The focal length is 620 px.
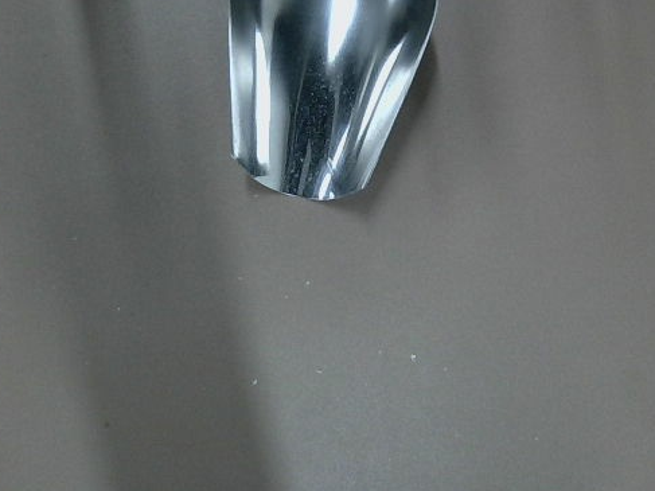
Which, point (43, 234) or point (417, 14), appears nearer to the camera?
point (417, 14)

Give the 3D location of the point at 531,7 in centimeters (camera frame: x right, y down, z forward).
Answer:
(10.6, -12.3, 31.6)

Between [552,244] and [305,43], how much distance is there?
16.3 centimetres

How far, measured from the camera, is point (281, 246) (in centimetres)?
32.9

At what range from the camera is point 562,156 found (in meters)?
0.321

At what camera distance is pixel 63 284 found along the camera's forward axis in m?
0.333

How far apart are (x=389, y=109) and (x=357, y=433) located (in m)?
0.171

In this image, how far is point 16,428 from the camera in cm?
33.9

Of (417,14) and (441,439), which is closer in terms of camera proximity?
(417,14)

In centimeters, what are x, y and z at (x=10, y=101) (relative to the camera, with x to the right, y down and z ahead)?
(-16.5, -7.5, 32.7)

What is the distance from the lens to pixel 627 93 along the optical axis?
31.8cm

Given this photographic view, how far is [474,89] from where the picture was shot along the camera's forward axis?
320mm

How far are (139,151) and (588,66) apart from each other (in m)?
0.238

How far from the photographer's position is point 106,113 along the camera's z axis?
0.326 meters

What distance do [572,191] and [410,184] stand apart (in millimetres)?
85

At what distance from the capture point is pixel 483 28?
0.318m

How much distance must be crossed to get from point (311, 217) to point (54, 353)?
15.4cm

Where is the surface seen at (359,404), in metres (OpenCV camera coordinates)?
(0.017, 0.085, 0.334)

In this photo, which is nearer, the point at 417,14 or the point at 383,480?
the point at 417,14

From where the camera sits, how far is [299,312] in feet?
1.088

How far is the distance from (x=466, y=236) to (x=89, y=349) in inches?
8.20
